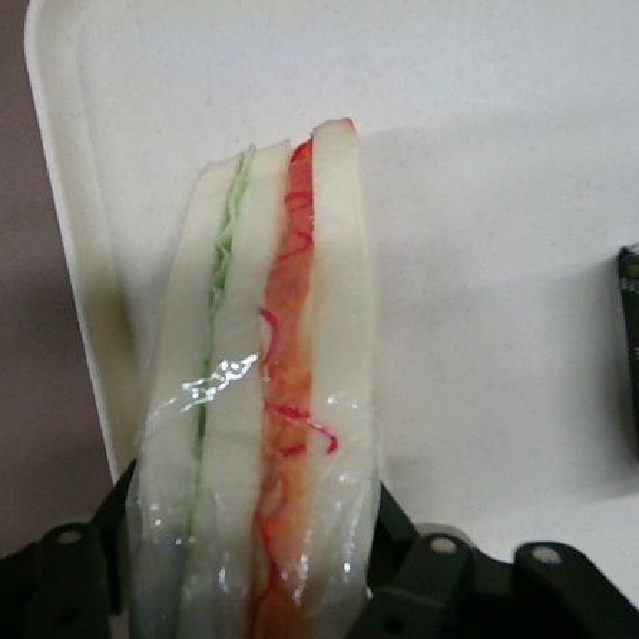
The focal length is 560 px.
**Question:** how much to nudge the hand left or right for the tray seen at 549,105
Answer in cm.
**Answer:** Right: 8.9 centimeters

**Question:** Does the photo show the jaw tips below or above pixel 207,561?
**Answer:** Above

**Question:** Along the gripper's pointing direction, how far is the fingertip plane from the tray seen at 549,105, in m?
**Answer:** 0.022 meters

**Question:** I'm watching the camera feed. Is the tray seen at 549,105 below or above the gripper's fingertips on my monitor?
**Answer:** Above

